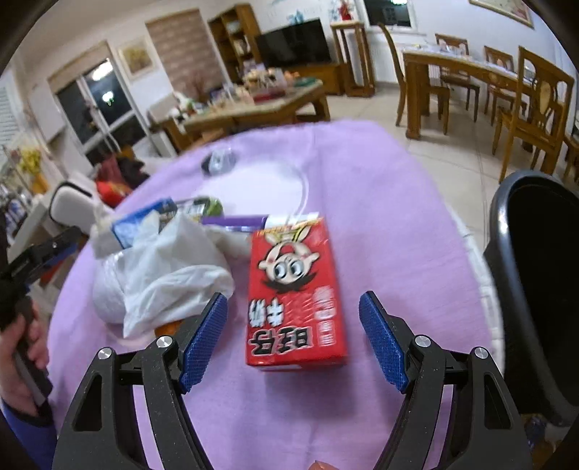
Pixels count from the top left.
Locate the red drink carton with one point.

(295, 293)

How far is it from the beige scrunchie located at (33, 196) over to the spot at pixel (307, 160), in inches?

Not found.

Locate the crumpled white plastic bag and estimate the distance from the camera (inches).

(170, 264), 5.1 inches

